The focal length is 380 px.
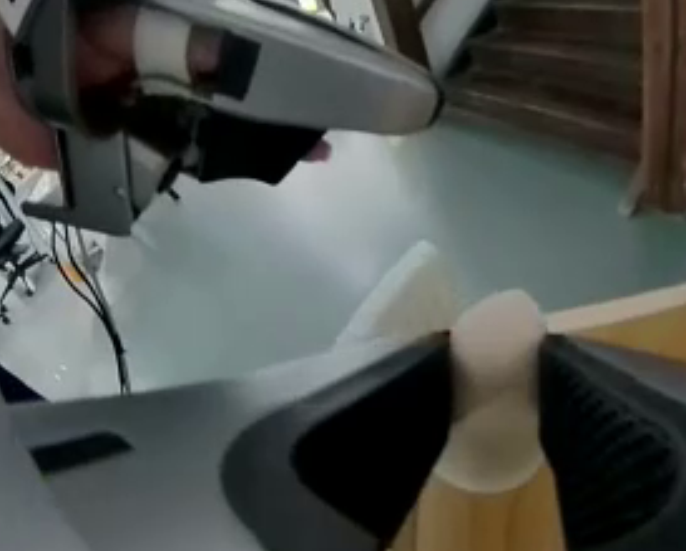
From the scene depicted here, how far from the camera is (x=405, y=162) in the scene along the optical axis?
5.316ft

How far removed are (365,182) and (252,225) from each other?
0.54 meters

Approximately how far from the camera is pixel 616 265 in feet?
2.84

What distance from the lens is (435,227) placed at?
129.2cm

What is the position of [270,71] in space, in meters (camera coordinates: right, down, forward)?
(-0.028, -0.065, 0.120)

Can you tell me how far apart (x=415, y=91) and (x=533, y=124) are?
4.950 ft

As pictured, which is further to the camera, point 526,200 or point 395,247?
point 395,247

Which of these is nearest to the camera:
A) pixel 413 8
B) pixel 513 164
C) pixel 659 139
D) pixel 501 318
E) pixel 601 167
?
pixel 501 318

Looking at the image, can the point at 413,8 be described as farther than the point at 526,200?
Yes

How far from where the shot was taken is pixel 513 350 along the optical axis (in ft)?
0.35

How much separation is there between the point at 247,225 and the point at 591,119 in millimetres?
1531

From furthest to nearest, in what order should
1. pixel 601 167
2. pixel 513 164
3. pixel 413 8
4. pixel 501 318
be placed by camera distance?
pixel 413 8 → pixel 513 164 → pixel 601 167 → pixel 501 318

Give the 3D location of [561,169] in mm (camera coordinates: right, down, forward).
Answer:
(767, -352, 1164)

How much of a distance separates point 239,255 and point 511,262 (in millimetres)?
1100

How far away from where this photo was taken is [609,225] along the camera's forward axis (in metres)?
0.94

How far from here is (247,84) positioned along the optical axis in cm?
12.5

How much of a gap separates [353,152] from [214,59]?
71.26 inches

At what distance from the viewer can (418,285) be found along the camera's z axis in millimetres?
203

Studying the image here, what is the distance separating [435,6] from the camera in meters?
1.56

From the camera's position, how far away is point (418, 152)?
64.02 inches

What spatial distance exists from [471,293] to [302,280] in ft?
2.01

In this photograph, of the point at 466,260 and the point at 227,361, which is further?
the point at 227,361

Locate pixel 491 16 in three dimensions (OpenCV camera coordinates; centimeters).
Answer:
(72.7, -140.4, 163.3)
